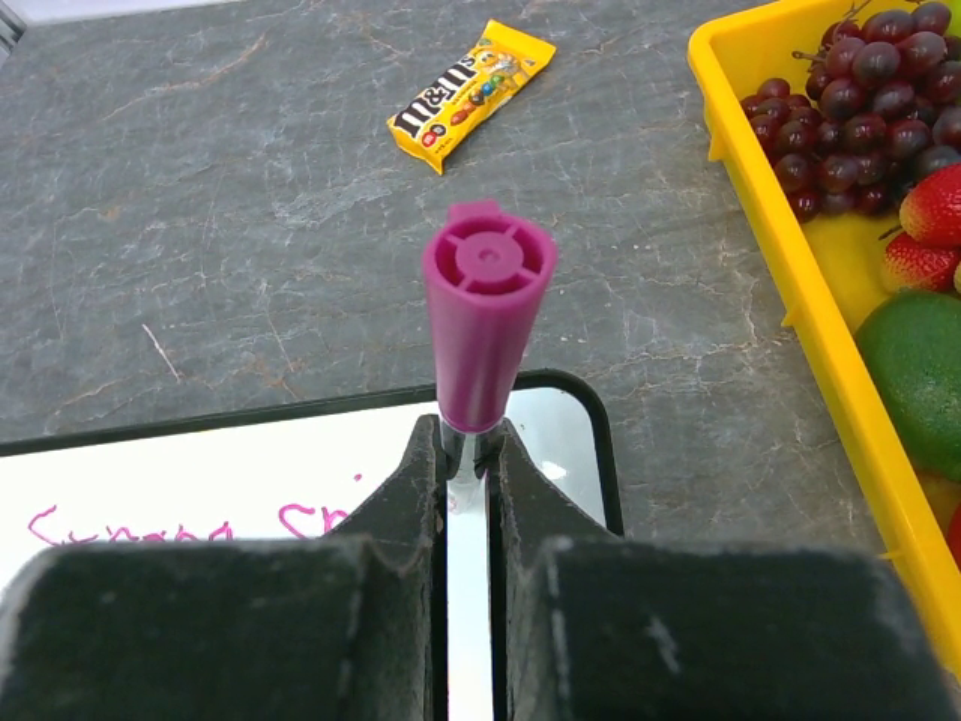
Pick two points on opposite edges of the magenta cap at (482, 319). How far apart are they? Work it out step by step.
Actual span: about 1.3 cm
Opposite edges: (426, 300), (529, 336)
Span in pixels = sqrt((529 - 426)^2 + (336 - 300)^2) = 109 px
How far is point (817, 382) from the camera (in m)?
0.31
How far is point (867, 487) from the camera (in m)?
0.28
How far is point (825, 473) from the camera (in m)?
0.29
